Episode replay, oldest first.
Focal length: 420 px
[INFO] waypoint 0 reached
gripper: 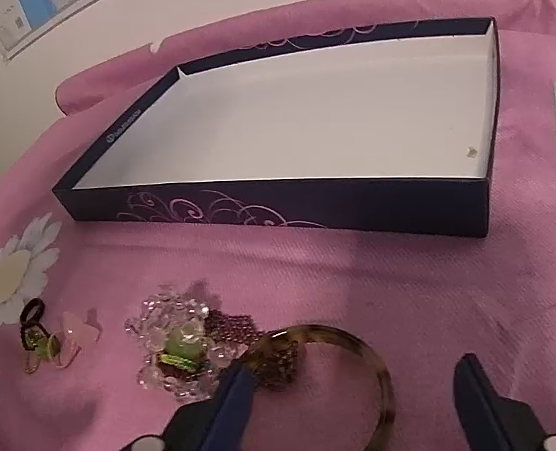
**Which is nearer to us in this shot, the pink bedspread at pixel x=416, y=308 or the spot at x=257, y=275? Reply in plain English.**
Pretty sure it's the pink bedspread at pixel x=416, y=308.

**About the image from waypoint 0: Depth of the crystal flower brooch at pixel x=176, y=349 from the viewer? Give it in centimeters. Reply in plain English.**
The depth is 16.3 cm.

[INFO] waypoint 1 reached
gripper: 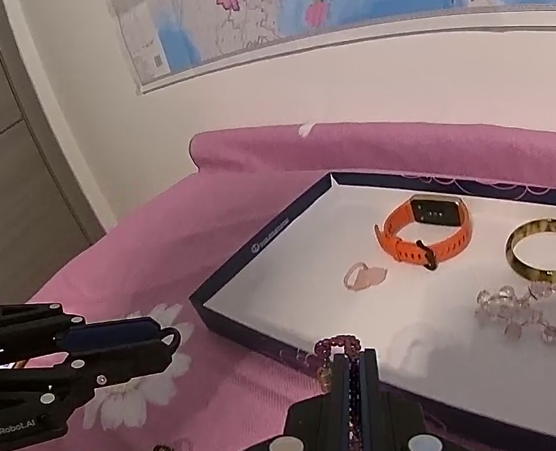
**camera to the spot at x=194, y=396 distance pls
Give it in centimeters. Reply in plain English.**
26.3 cm from the camera.

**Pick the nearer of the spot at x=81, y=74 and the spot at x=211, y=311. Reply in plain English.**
Pretty sure it's the spot at x=211, y=311.

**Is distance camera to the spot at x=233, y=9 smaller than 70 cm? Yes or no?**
yes

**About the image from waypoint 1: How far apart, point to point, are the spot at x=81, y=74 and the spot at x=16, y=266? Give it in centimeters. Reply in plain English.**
Roughly 72.1 cm in a straight line.

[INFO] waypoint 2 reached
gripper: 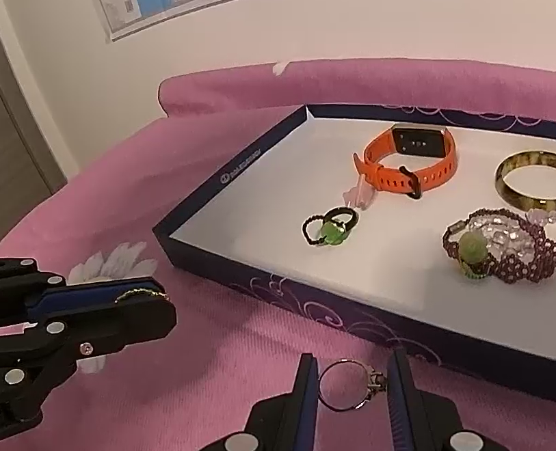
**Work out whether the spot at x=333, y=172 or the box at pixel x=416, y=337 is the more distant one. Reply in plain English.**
The spot at x=333, y=172, I'd say.

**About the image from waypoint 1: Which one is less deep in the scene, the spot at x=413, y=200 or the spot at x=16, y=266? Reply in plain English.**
The spot at x=413, y=200 is closer to the camera.

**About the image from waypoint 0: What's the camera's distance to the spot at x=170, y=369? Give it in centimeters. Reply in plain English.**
16.1 cm, roughly.

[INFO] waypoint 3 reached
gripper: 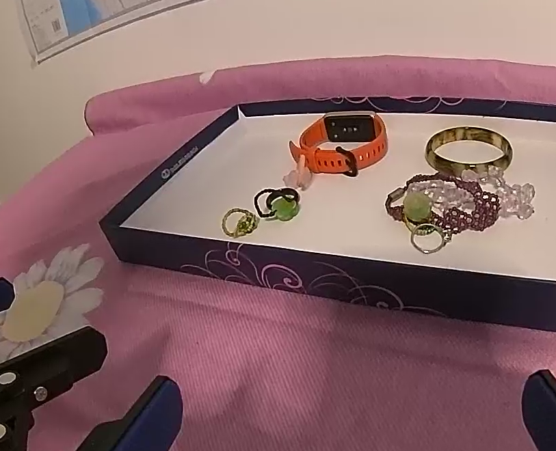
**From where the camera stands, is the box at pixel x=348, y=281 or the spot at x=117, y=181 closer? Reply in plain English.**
The box at pixel x=348, y=281.

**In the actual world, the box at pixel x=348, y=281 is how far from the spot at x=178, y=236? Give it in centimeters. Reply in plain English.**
That's roughly 9.9 cm.

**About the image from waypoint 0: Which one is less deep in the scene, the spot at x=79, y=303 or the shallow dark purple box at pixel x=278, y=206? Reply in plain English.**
That would be the shallow dark purple box at pixel x=278, y=206.

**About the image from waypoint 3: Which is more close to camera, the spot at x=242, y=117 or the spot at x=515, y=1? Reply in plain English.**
That's the spot at x=515, y=1.

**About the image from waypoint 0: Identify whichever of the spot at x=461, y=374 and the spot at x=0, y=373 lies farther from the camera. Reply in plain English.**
The spot at x=0, y=373 is the more distant one.

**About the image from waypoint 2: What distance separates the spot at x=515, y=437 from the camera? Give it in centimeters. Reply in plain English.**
12.8 cm.

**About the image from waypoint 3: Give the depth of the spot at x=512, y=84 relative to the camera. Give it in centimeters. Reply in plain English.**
Approximately 31.1 cm.

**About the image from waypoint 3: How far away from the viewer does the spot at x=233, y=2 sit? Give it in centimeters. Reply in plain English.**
About 43.0 cm from the camera.

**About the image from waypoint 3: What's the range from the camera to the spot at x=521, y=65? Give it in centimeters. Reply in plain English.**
About 30.8 cm.

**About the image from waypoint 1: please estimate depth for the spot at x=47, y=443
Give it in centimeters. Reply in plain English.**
Maybe 26.7 cm.

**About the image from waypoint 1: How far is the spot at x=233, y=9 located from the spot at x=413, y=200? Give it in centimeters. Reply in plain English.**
Best guess: 36.6 cm.

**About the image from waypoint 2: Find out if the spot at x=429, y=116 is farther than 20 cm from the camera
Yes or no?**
yes

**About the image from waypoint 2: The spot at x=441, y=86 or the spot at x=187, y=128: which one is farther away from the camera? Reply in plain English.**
The spot at x=187, y=128 is the more distant one.

